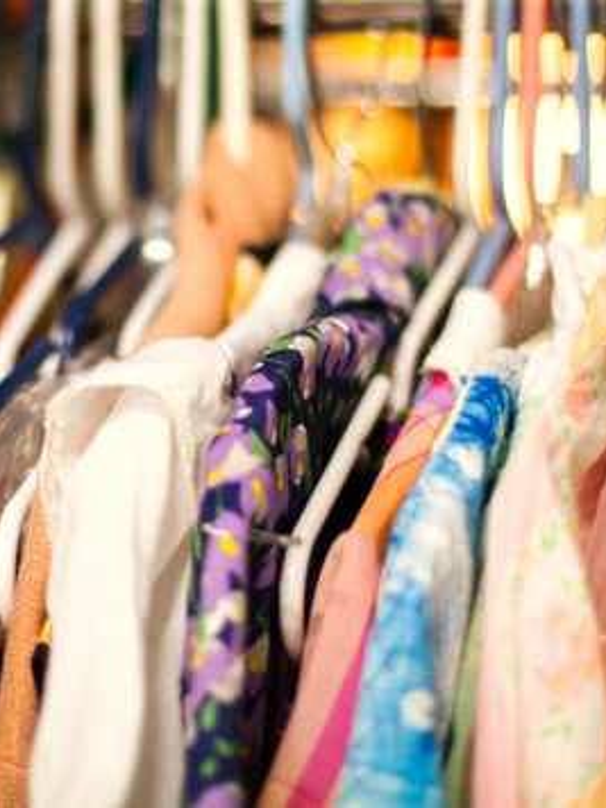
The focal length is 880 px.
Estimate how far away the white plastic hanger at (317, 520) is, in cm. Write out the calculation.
Opposite edges: (379, 374), (286, 651)
Actual size ≈ 16.4 cm
Size in pixels = √((379 - 286)² + (651 - 374)²) = 292 px
Distance = focal length × actual size / size in pixels = 880 × 16.4 / 292 = 49.4 cm
